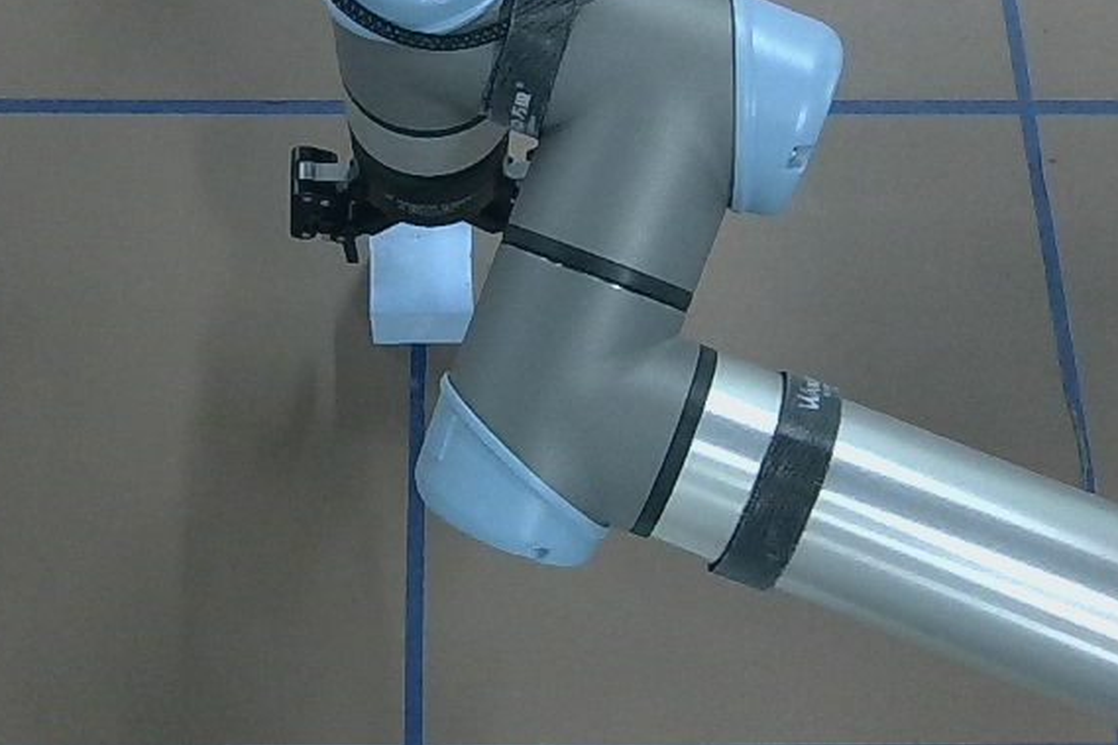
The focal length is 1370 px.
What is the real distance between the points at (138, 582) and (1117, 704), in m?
0.519
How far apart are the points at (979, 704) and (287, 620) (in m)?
0.391
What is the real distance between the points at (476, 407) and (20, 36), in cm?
55.1
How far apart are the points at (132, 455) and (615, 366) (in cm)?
42.1
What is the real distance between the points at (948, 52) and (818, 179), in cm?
13.6
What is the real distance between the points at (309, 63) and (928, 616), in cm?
56.7
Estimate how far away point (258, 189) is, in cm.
87.8
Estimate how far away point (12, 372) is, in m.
0.830
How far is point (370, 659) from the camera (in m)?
0.776
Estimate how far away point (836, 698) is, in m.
0.768
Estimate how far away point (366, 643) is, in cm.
78.1
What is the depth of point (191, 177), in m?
0.882
